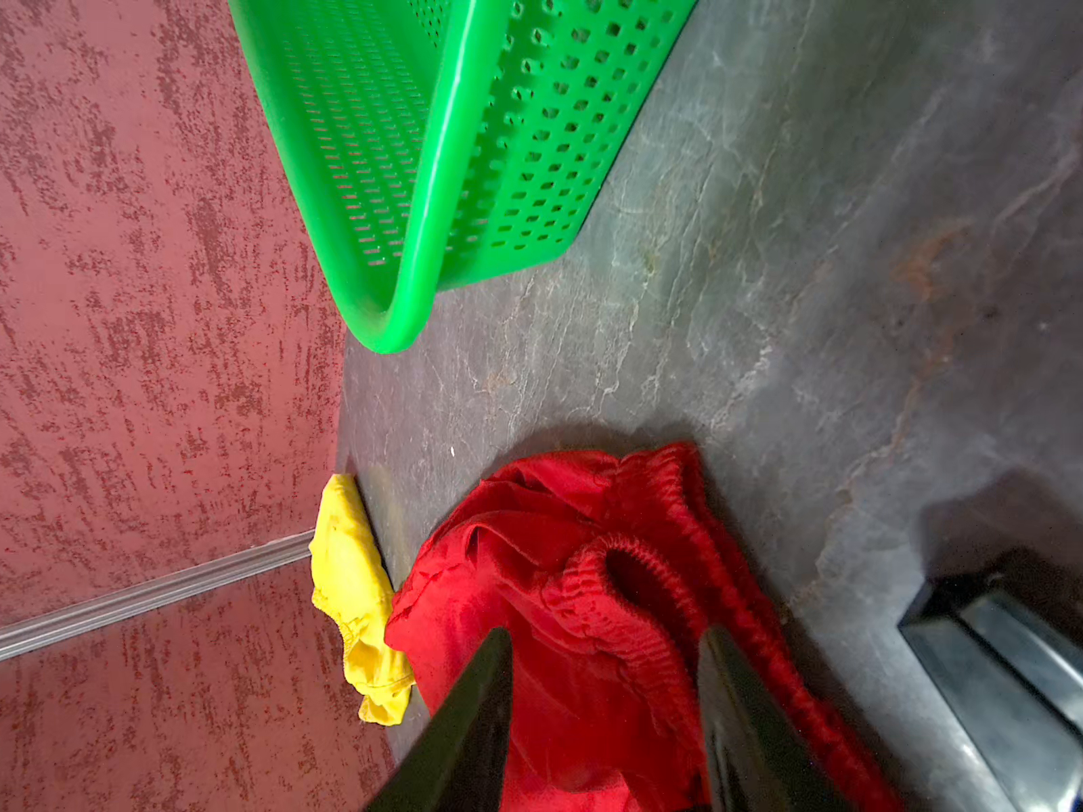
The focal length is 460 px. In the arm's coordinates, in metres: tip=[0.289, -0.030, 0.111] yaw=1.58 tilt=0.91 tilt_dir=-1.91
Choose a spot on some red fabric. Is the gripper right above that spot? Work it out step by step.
Red fabric: pixel (586, 553)
Going straight down, the gripper lands at: (815, 513)
Offset right in the image: about -0.068 m
Offset up in the image: about -0.025 m
Image right, in the arm's axes = (cos(yaw), sin(yaw)) = (cos(1.58), sin(1.58)) = (-0.009, 1.000)
Image up, in the arm's axes = (-sin(yaw), cos(yaw)) = (-1.000, -0.009)
Move = offset right * image right + offset up * image up = -0.068 * (-0.009, 1.000) + (-0.025) * (-1.000, -0.009) = (0.026, -0.068) m
Target = tip + move = (0.289, -0.030) + (0.026, -0.068) = (0.315, -0.098) m
Length of the move = sqrt(0.026^2 + (-0.068)^2) = 0.073 m
Lined up (within 0.02 m)? 0.073 >= 0.02, so no
